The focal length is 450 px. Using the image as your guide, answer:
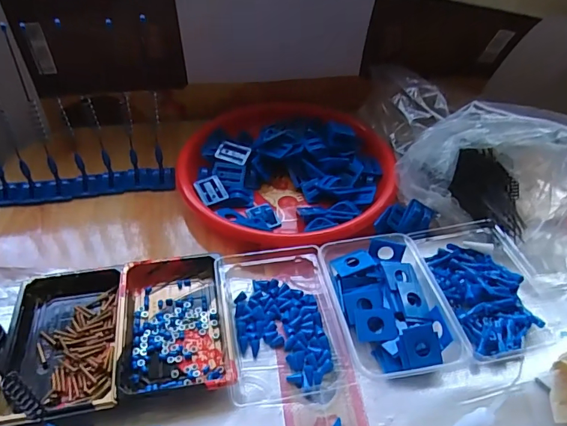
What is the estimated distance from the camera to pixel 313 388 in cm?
43.0

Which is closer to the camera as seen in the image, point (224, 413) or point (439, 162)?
point (224, 413)

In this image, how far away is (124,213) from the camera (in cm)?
61.9

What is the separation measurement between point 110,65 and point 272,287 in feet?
1.456

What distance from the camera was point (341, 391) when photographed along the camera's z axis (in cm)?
42.9

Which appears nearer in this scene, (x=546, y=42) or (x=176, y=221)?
(x=176, y=221)

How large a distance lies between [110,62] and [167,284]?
0.384 m

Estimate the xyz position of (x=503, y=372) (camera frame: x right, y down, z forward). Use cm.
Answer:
(22.2, 16.1, 45.7)

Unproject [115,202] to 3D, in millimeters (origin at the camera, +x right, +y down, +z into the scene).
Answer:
(-235, -15, 634)

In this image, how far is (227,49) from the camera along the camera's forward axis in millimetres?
735

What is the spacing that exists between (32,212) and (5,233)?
0.047m

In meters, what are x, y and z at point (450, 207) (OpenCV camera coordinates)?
(0.216, -0.007, 0.583)

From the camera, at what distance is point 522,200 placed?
23.61 inches

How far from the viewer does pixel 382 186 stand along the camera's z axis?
2.045ft

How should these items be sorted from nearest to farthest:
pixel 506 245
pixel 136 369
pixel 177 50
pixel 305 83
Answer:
pixel 136 369, pixel 506 245, pixel 177 50, pixel 305 83

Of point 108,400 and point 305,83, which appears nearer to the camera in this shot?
point 108,400

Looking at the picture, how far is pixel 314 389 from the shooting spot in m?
0.430

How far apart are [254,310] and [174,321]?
0.086 metres

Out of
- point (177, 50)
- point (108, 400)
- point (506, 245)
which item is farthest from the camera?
point (177, 50)

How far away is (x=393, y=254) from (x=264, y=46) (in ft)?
1.389

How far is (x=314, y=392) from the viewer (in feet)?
1.409

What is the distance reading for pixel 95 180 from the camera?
25.12 inches

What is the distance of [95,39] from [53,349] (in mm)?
450
